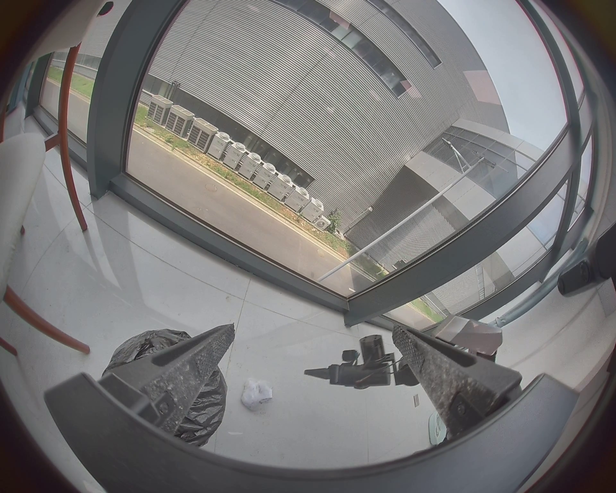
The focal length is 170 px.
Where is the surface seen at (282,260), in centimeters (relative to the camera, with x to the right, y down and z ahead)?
(-11.6, 6.6, 78.4)

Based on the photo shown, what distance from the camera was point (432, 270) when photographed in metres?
0.702

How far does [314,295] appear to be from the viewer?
0.884 m

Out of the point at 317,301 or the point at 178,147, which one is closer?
the point at 178,147

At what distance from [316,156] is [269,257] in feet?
1.602

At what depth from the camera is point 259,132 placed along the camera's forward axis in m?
0.520

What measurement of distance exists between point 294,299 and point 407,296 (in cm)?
58.0

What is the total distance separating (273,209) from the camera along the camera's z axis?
2.294 ft

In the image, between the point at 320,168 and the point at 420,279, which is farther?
the point at 420,279

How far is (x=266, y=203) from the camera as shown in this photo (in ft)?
2.229

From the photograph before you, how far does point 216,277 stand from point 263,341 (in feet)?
1.067

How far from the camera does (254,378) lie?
0.494 meters

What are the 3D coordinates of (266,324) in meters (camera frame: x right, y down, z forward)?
(-0.175, 0.331, 0.664)

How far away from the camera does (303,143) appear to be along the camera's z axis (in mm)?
547

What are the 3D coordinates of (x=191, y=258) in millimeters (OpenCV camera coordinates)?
(-470, 50, 593)

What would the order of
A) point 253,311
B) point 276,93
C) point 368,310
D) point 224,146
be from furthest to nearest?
point 368,310
point 253,311
point 224,146
point 276,93

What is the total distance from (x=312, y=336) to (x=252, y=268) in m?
0.447

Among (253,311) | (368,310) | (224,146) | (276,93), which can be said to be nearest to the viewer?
(276,93)

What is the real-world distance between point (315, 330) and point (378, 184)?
75.5 cm

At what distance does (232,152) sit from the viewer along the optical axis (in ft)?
1.793

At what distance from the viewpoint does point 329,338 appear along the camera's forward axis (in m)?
0.840

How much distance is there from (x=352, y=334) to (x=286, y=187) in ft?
3.098

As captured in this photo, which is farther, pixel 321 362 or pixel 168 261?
pixel 321 362
